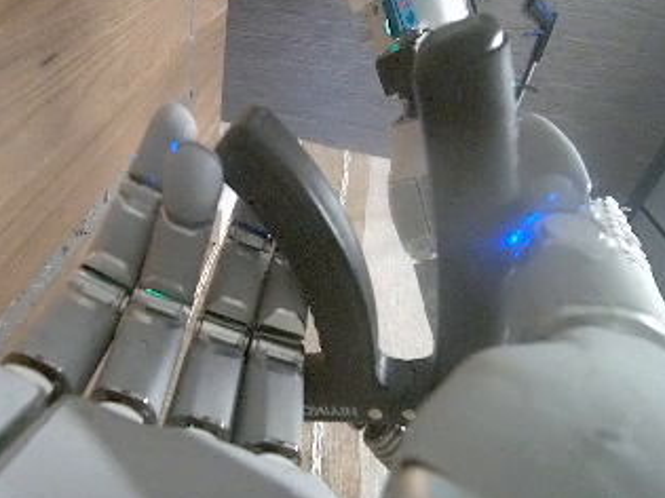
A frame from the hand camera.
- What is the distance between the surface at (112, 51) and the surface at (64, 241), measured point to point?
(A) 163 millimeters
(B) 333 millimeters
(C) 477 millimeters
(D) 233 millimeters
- A
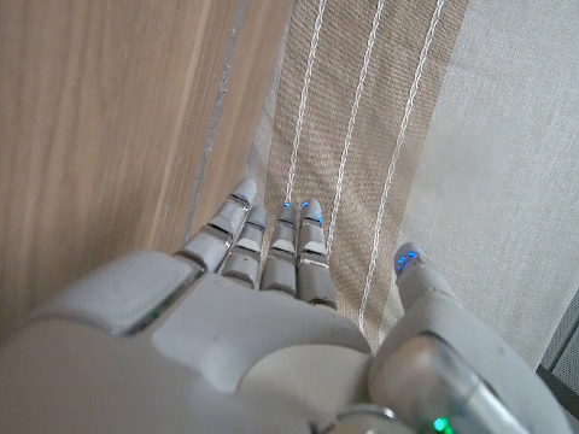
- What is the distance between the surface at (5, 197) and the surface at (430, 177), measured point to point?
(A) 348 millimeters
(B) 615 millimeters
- B
